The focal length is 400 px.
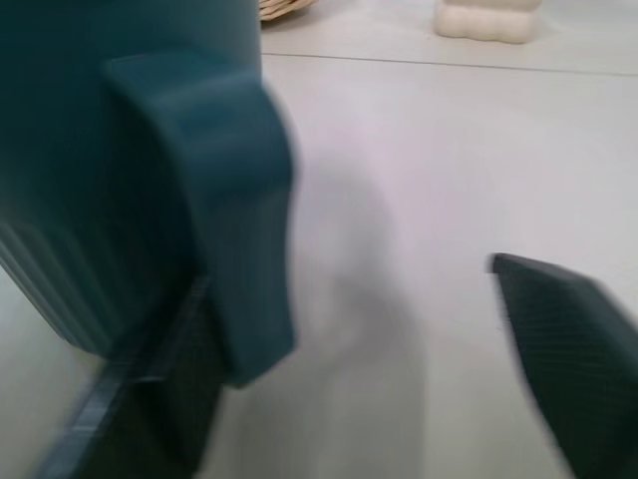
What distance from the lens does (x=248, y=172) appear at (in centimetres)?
5.9

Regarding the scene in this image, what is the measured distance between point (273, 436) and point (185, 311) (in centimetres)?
5.0

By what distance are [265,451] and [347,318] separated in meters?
0.048

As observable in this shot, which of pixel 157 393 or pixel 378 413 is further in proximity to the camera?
pixel 378 413

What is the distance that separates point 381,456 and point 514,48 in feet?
1.137

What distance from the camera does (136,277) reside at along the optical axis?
78 millimetres

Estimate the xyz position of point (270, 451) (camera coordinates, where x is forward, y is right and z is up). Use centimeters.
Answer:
(9.3, -1.0, -5.1)

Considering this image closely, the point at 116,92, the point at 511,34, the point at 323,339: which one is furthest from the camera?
the point at 511,34

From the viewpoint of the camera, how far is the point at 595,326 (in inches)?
2.54

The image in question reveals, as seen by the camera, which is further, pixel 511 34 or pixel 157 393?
pixel 511 34

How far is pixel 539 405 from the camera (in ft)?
0.258

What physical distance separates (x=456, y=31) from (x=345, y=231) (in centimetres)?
27.4

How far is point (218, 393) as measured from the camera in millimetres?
71

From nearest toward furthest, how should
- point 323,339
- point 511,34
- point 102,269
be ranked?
point 102,269, point 323,339, point 511,34

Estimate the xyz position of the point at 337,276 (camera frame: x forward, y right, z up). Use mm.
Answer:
(140, 8, -13)

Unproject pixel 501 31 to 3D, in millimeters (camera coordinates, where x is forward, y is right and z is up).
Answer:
(334, 162, 178)

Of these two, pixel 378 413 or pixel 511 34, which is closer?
pixel 378 413

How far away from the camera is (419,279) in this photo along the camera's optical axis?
0.139m

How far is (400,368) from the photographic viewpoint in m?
0.113

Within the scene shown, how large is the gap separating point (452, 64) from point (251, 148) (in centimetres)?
28.7

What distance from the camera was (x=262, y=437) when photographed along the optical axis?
0.312ft

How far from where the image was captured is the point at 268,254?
71 millimetres
